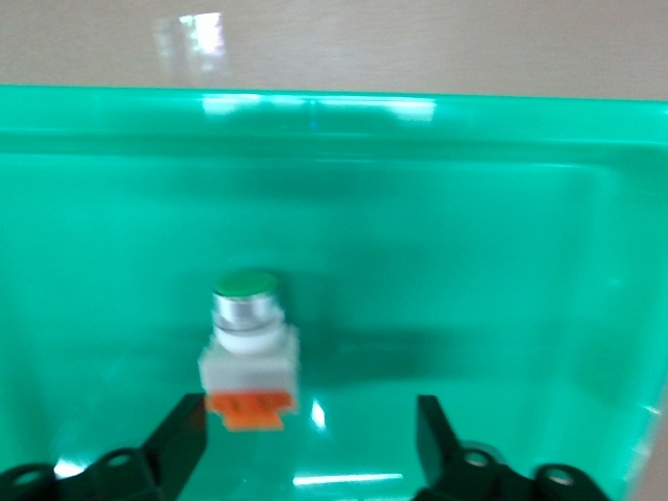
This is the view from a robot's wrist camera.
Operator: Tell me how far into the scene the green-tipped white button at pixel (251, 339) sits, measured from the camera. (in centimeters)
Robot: Roughly 15.7 centimeters.
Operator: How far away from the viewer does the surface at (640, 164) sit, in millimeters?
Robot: Roughly 156 millimeters.
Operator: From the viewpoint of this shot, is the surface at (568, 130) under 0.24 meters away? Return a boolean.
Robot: True
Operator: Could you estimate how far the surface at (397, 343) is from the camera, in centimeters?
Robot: Roughly 19.2 centimeters.
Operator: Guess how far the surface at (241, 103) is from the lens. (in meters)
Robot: Roughly 0.127 meters.
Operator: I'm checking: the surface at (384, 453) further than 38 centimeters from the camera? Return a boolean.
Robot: False
